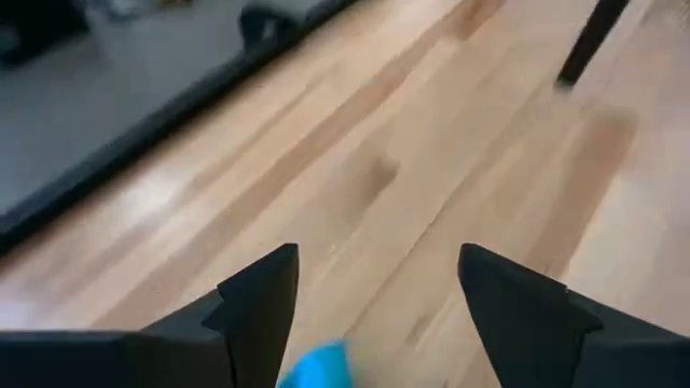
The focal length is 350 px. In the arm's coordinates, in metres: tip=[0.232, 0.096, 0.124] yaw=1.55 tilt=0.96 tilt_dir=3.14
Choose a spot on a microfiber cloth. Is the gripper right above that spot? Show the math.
Microfiber cloth: at (321, 368)
Going straight down, the gripper lands at: (369, 353)
Error right in the image ≈ -0.028 m
Error up in the image ≈ -0.014 m
Image right, in the arm's axes = (cos(yaw), sin(yaw)) = (cos(1.55), sin(1.55)) = (0.021, 1.000)
Image up, in the arm's axes = (-sin(yaw), cos(yaw)) = (-1.000, 0.021)
Move = error right * image right + error up * image up = -0.028 * (0.021, 1.000) + (-0.014) * (-1.000, 0.021) = (0.013, -0.028) m
Target = tip + move = (0.232, 0.096) + (0.013, -0.028) = (0.245, 0.068) m
Length of the move = sqrt(0.013^2 + (-0.028)^2) = 0.031 m
Lined up (within 0.02 m)? 0.031 >= 0.02, so no
